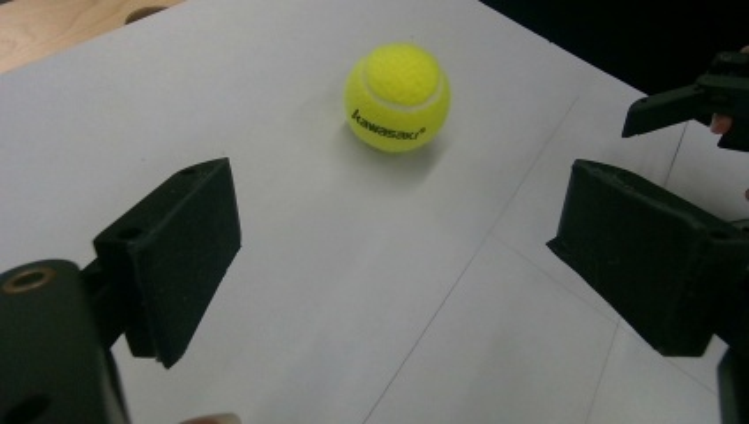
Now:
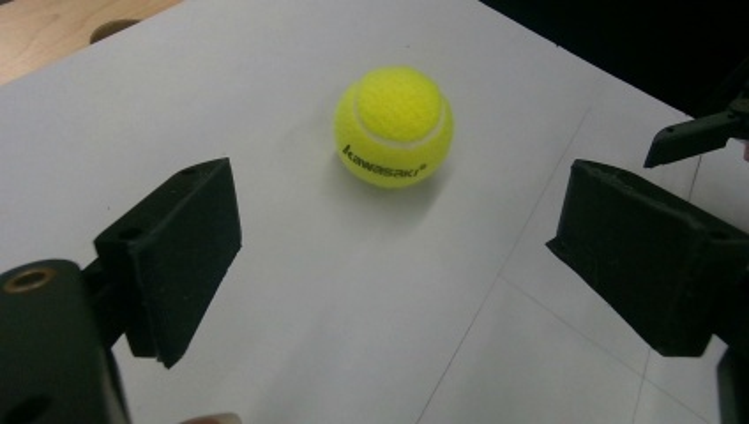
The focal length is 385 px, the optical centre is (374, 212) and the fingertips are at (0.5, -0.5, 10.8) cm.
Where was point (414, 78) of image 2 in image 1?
[416, 51]
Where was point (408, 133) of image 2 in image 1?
[410, 97]
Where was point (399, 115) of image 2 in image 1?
[402, 82]
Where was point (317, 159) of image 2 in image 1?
[327, 129]
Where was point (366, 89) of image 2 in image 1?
[373, 59]
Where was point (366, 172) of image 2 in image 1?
[372, 134]
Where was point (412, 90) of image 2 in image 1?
[414, 61]
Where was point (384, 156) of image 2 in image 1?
[388, 118]
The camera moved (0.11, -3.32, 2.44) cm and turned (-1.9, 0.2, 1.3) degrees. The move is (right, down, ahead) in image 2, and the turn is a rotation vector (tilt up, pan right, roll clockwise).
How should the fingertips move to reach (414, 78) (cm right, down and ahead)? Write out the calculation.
In image 1: (416, 51)
Lens distortion: small
With the camera's turn undone = (416, 51) rotated by (1.9, -0.2, -1.3) degrees = (411, 35)
Parallax in y = 35 - 78 = -43 px
Pixels from centre = 35 - 212 = -177 px
Depth = (focal length * move down - pixels from centre * move ahead) / parallax = (385 * (-3.32) - (-177) * 2.44) / (-43) = (-1278.2 - (-431.88)) / (-43) = -846.32 / (-43) = 19.7 cm
Right of the camera = (x - centre x) * depth / focal length = (414 - 374) * 19.7 / 385 = 2.0 cm
Down from the camera = (y - centre y) * depth / focal length = (78 - 212) * 19.7 / 385 = -6.9 cm
Offset = (right, down, depth) - fingertips = (2.0, -6.9, 19.7) - (0.5, -0.5, 10.8) = (1.5, -6.4, 8.9) cm
Between the fingers? no
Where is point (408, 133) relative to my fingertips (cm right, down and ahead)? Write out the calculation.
In image 1: (410, 97)
Lens distortion: small
With the camera's turn undone = (410, 97) rotated by (1.9, -0.2, -1.3) degrees = (406, 82)
Parallax in y = 82 - 133 = -51 px
Pixels from centre = 82 - 212 = -130 px
Depth = (focal length * move down - pixels from centre * move ahead) / parallax = (385 * (-3.32) - (-130) * 2.44) / (-51) = (-1278.2 - (-317.2)) / (-51) = -961 / (-51) = 18.8 cm
Right of the camera = (x - centre x) * depth / focal length = (408 - 374) * 18.8 / 385 = 1.7 cm
Down from the camera = (y - centre y) * depth / focal length = (133 - 212) * 18.8 / 385 = -3.9 cm
Offset = (right, down, depth) - fingertips = (1.7, -3.9, 18.8) - (0.5, -0.5, 10.8) = (1.2, -3.4, 8.0) cm
Between the fingers? no
